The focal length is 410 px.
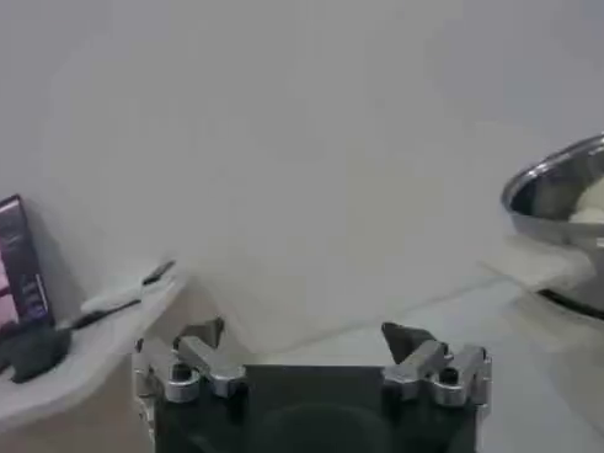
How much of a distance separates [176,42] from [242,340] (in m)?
0.535

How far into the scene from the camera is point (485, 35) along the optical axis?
23.29 inches

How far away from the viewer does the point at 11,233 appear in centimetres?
70.4

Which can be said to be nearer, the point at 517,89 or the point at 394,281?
the point at 517,89

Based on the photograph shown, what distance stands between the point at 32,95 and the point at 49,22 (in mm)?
125

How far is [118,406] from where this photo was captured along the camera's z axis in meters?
0.825

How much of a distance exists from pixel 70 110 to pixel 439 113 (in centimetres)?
61.7

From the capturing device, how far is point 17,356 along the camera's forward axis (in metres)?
0.499

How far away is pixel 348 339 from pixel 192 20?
0.584 metres

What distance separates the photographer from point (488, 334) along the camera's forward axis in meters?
0.571

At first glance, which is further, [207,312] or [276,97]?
[207,312]

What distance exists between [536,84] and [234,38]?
461 mm

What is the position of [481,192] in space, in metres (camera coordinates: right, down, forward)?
(0.287, -0.054, 0.662)

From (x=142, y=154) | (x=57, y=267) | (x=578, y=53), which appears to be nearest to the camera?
(x=578, y=53)

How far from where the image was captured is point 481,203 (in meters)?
0.666

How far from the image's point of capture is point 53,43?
65.7 cm

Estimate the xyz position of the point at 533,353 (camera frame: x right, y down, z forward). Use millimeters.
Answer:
(280, 154, 501)

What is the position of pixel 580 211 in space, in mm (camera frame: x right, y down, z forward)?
(272, -15, 408)

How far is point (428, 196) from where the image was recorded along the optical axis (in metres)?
0.671

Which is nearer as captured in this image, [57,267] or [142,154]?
[142,154]

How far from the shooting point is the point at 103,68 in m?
0.661

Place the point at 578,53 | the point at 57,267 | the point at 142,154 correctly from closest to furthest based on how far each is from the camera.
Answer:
the point at 578,53 < the point at 142,154 < the point at 57,267

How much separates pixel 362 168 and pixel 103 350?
1.504ft
